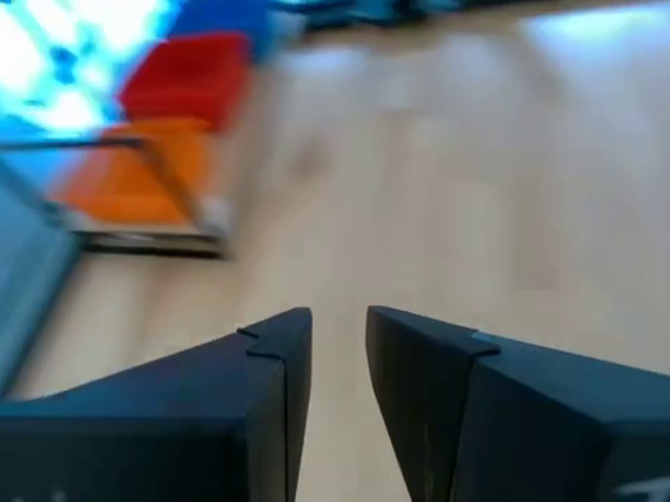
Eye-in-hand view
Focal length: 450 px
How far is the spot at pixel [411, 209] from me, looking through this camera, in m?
0.508 metres

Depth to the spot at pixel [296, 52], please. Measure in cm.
73.1 centimetres

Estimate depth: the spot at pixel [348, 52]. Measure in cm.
70.5 centimetres

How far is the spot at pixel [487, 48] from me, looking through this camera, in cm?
65.4 centimetres

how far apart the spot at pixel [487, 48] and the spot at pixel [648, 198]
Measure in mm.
310 millimetres

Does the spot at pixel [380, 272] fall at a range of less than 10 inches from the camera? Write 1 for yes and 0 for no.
0

